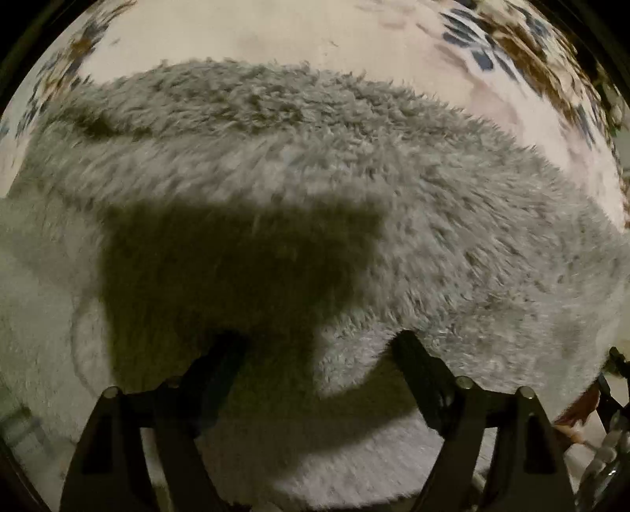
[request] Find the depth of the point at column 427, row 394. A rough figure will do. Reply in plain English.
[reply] The depth is 72 millimetres.
